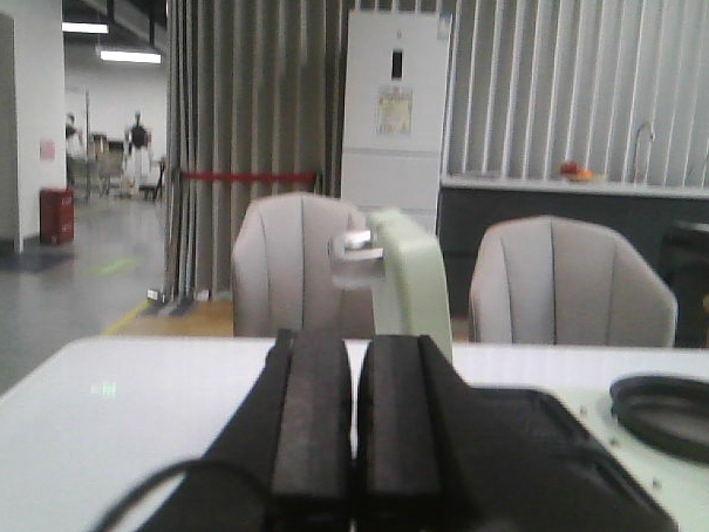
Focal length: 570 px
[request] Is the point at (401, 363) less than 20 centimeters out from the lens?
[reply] yep
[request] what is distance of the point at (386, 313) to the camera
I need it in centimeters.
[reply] 37.1 centimeters
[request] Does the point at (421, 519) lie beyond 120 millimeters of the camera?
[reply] nope
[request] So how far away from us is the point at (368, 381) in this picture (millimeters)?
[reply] 103 millimeters
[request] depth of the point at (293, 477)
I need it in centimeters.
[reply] 7.5 centimeters
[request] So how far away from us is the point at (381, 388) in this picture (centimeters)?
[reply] 9.9 centimeters
